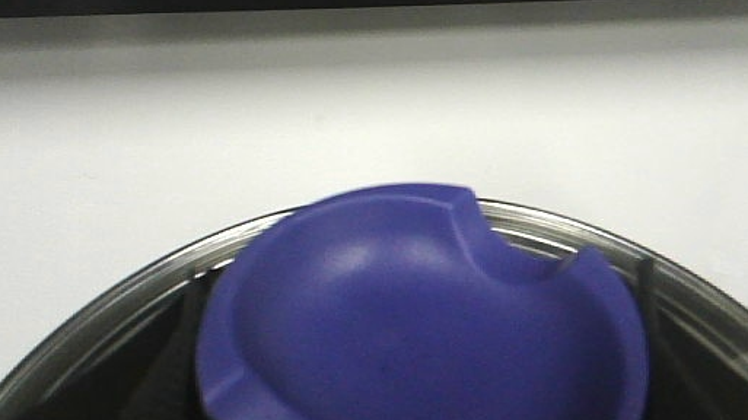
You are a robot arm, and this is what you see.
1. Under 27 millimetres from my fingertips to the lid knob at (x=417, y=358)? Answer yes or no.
Yes
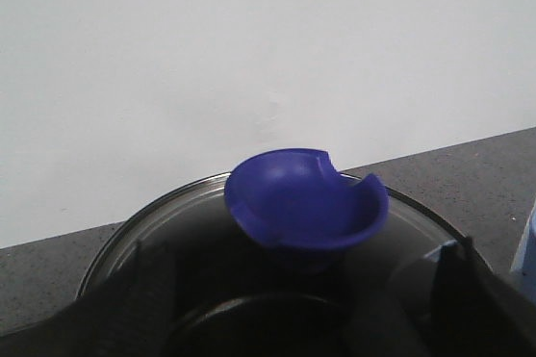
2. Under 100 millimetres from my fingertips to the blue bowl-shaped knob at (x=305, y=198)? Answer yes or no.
Yes
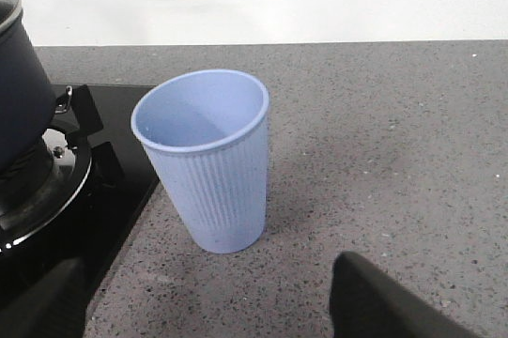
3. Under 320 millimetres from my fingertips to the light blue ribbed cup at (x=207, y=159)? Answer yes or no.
Yes
